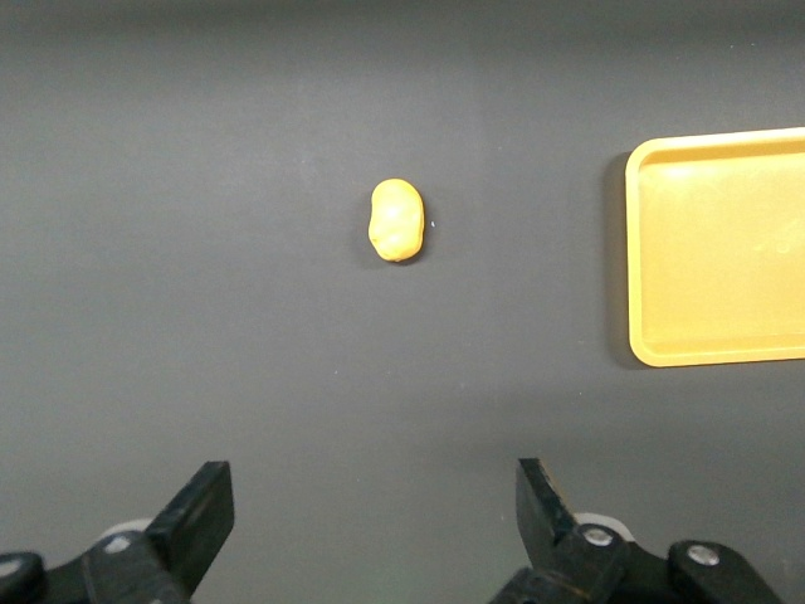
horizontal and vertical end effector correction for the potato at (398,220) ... right by 0.0 centimeters, up by 12.6 centimeters
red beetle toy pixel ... not in this picture
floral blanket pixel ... not in the image
